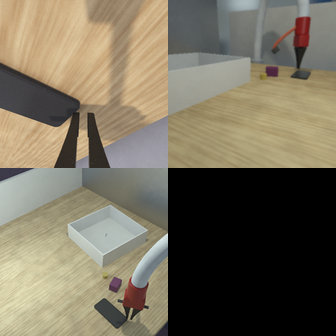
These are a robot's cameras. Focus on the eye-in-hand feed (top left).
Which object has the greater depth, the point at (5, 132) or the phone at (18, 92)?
point at (5, 132)
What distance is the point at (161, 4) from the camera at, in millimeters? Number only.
78
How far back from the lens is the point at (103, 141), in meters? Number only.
0.218
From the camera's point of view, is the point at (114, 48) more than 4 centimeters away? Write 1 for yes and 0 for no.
1
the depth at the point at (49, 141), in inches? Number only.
8.9
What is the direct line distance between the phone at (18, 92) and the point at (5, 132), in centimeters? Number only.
13.4
